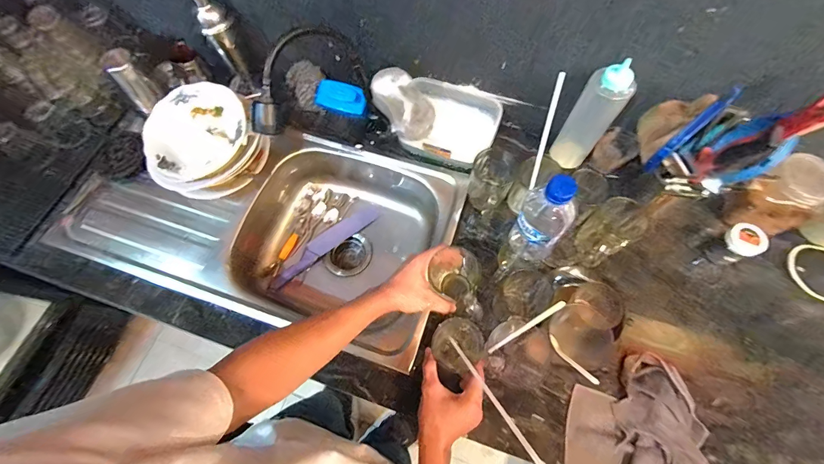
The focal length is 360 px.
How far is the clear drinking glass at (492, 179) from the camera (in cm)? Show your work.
Edges: (501, 147), (479, 211)
Physical span ≈ 12.8 cm
Span in pixels = √((501 - 479)² + (211 - 147)²) = 68 px
Distance = focal length · physical span / span in pixels = 360 · 12.8 / 68 = 67.8 cm
